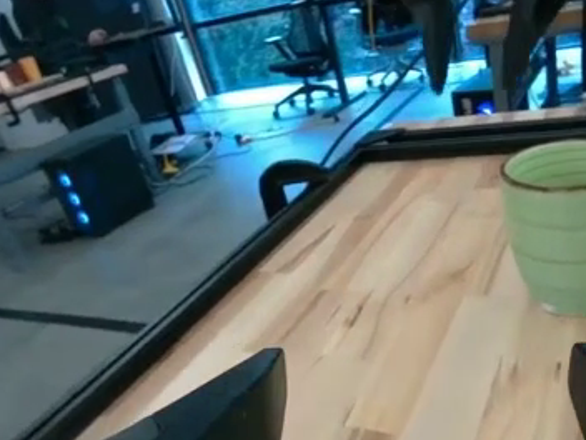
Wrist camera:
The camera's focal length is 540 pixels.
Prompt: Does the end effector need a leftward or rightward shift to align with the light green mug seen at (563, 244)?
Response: right

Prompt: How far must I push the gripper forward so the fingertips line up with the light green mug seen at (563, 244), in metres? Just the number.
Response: 0.23

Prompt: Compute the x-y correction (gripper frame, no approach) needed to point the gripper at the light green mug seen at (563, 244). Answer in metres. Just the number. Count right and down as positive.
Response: [0.11, 0.04]

